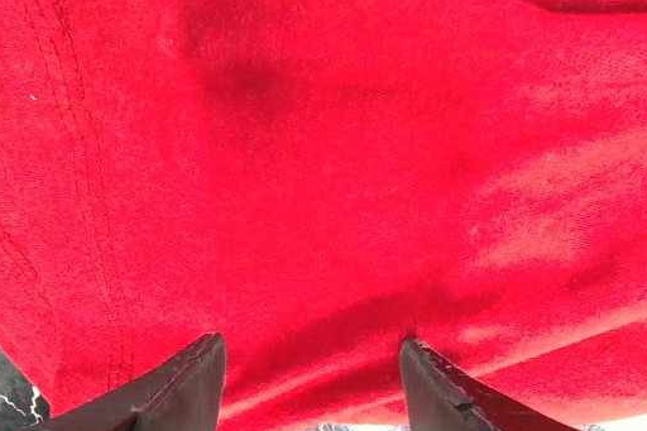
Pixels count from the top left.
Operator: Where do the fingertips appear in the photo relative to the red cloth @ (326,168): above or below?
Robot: below
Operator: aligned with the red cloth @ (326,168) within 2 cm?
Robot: no
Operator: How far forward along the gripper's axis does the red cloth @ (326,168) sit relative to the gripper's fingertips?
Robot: about 0.024 m
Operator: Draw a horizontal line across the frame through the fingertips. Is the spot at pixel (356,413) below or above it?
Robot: below
